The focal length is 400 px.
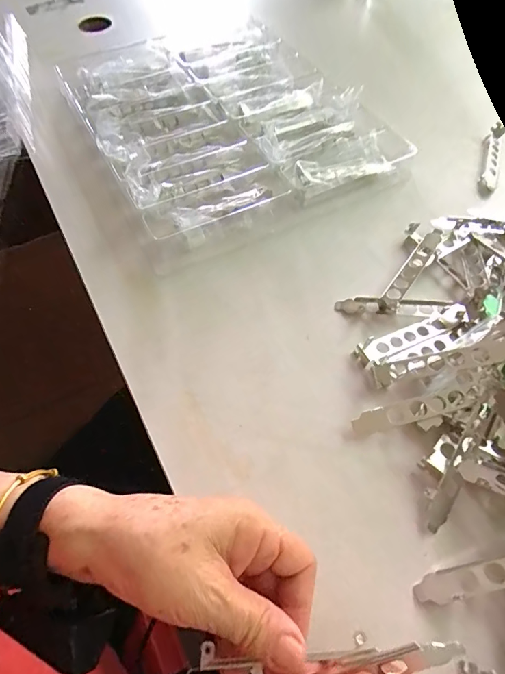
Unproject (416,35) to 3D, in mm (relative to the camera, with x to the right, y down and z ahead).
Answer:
(321, -591, 785)

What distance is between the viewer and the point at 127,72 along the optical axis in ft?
1.888

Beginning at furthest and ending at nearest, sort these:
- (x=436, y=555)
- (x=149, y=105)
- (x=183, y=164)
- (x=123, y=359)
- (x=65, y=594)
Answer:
(x=149, y=105)
(x=183, y=164)
(x=123, y=359)
(x=436, y=555)
(x=65, y=594)

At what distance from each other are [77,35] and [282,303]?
67.1 centimetres

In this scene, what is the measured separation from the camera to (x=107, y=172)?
1.657ft

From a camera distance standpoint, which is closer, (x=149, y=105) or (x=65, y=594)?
(x=65, y=594)

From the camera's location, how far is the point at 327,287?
410 mm

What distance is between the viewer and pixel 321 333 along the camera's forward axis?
38.3 centimetres

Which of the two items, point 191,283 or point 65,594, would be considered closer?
point 65,594

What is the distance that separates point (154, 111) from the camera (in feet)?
1.720

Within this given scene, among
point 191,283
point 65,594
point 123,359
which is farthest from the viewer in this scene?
point 191,283

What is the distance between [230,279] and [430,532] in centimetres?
28.3

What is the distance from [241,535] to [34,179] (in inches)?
21.75

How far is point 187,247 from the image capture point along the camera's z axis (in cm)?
43.0

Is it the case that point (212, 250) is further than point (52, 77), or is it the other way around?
point (52, 77)

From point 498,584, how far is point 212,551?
196mm

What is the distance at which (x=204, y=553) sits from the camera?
8.14 inches

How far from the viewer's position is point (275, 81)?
55.6 centimetres

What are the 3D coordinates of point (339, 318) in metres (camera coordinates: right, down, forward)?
(0.085, -0.018, 0.388)

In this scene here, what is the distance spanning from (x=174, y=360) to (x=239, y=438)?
94 mm

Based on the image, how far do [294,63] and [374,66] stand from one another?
0.328 m

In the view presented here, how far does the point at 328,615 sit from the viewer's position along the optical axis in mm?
259

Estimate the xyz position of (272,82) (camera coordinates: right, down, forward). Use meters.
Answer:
(0.028, -0.351, 0.553)
